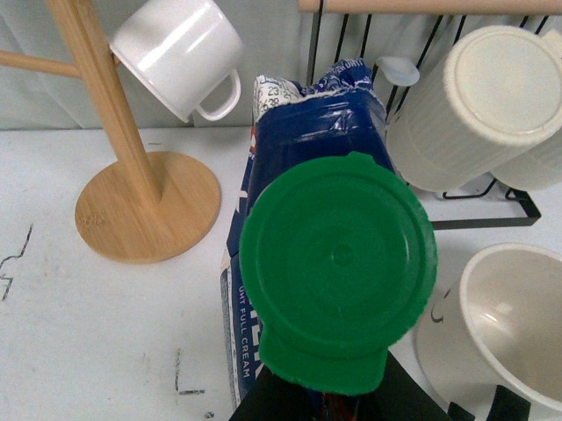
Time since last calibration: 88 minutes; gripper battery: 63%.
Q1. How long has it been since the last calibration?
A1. 88 minutes

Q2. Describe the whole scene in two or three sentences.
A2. A white tabletop with a few black marks holds a wooden stand with a white mug on the left and a black metal rack with white cups on the right. In the middle, a round green object covers part of a blue printed package, with dark gripper parts at the bottom edge. A pale curtain hangs behind everything.

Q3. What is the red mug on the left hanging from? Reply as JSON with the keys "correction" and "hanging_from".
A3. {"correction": "The mug on the left is white, not red.", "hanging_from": "a wooden stand"}

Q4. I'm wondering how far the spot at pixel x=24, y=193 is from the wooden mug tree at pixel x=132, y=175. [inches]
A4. around 5.3 inches

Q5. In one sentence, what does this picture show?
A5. A round green lid-like object is in front of a dark blue package on a white surface, with white mugs and wooden and metal stands around it.

